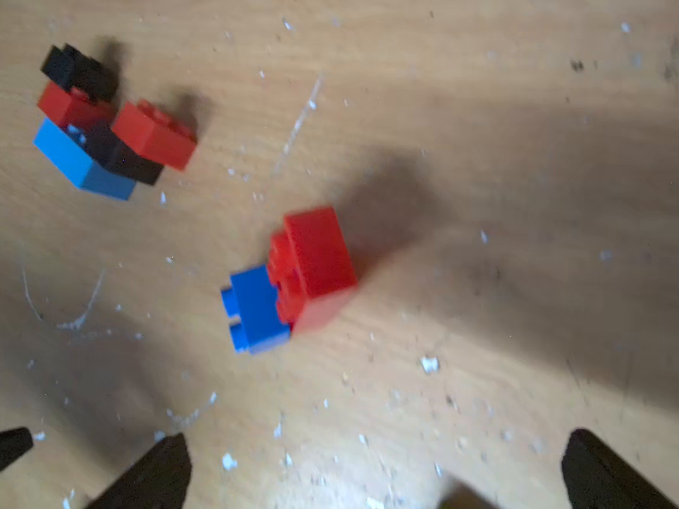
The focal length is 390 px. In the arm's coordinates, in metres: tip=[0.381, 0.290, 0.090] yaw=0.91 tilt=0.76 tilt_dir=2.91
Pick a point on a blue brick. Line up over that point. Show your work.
Blue brick: at (259, 332)
Going straight down, the gripper lands at: (435, 398)
Error right in the image ≈ -0.069 m
Error up in the image ≈ 0.026 m
Image right, in the arm's axes = (cos(yaw), sin(yaw)) = (cos(0.91), sin(0.91)) = (0.614, 0.790)
Image up, in the arm's axes = (-sin(yaw), cos(yaw)) = (-0.790, 0.614)
Move = error right × image right + error up × image up = -0.069 × (0.614, 0.790) + 0.026 × (-0.790, 0.614) = (-0.063, -0.039) m
Target = tip + move = (0.381, 0.290) + (-0.063, -0.039) = (0.318, 0.251) m
Distance to move = √((-0.063)² + (-0.039)²) = 0.074 m
Lined up already (within 0.02 m)? 0.074 ≥ 0.02, so no
